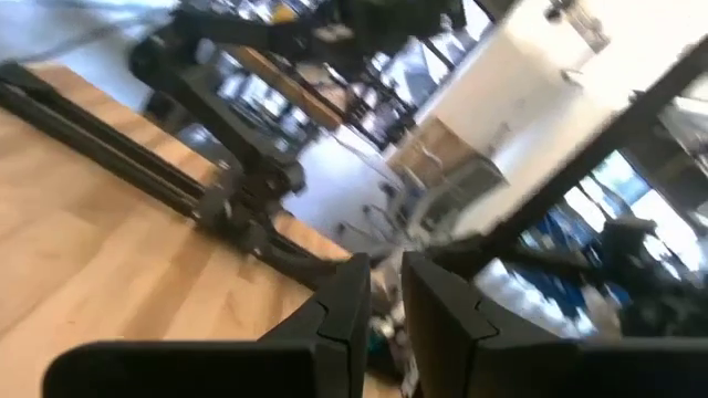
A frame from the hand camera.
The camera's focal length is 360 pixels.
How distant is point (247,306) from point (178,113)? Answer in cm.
154
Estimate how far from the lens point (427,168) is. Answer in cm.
407
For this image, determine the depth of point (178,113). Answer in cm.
174
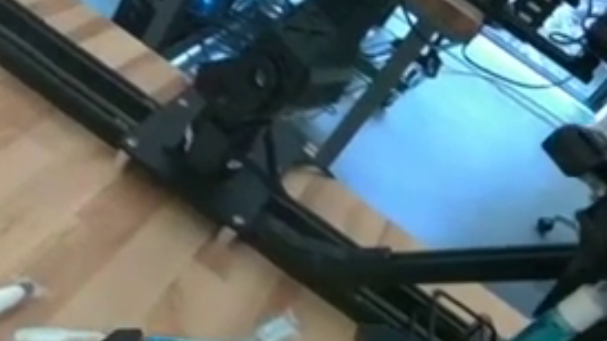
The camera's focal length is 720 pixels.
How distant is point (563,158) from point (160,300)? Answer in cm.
27
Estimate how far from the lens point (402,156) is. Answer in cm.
303
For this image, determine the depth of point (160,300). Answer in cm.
49
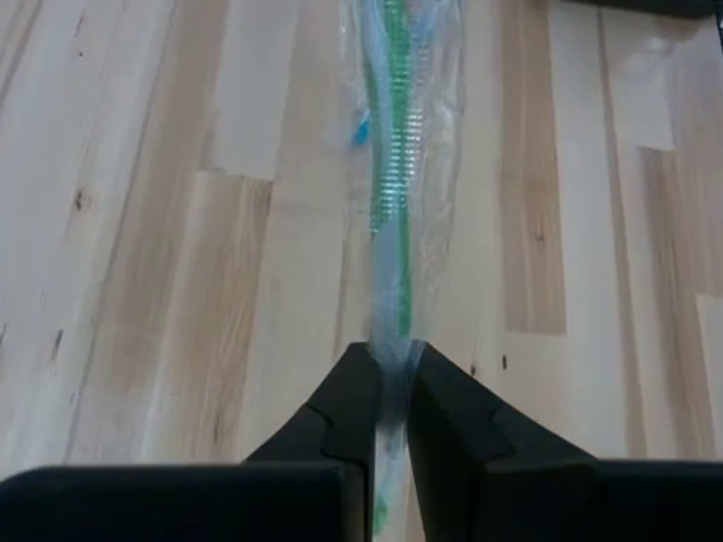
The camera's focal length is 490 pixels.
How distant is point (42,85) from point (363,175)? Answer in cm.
19
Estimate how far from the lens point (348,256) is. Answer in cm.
28
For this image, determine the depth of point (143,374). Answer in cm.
24
